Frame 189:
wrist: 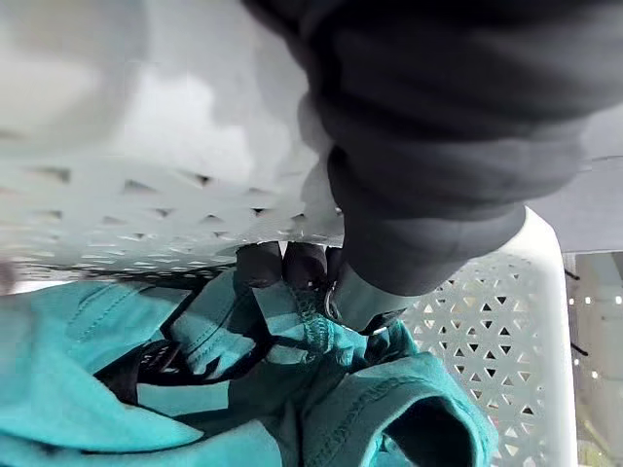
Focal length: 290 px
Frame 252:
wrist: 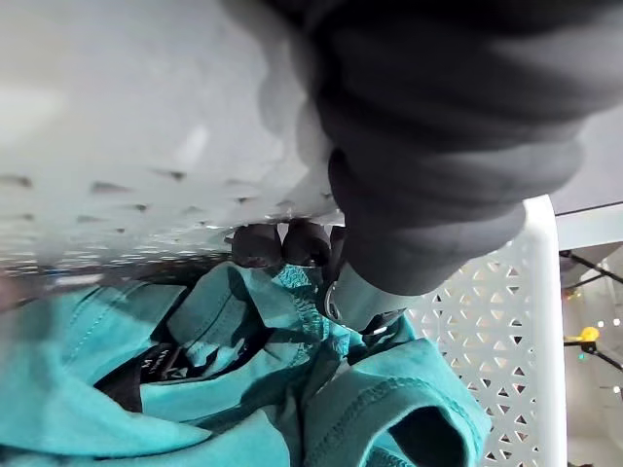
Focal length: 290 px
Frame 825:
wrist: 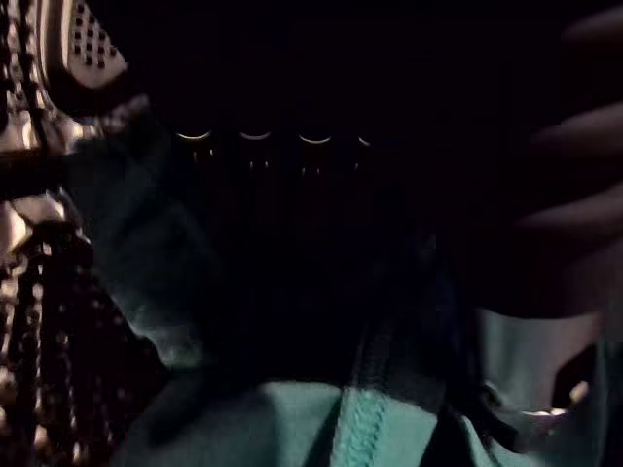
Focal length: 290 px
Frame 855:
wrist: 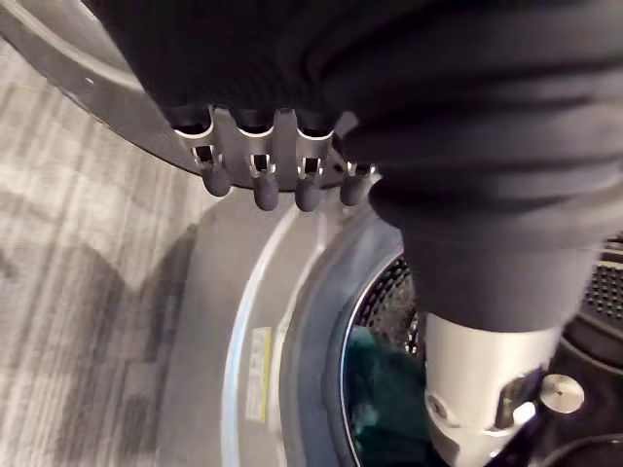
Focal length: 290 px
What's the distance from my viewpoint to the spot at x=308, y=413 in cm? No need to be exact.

26 cm

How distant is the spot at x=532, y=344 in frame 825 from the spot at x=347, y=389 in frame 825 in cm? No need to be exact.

4 cm

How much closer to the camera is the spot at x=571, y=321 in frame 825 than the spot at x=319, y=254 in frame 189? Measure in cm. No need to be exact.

5 cm

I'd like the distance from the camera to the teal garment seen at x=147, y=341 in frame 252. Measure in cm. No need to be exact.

13 cm

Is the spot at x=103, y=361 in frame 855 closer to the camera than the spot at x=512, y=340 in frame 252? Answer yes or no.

no

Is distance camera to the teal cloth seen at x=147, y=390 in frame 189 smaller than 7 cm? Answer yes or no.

no

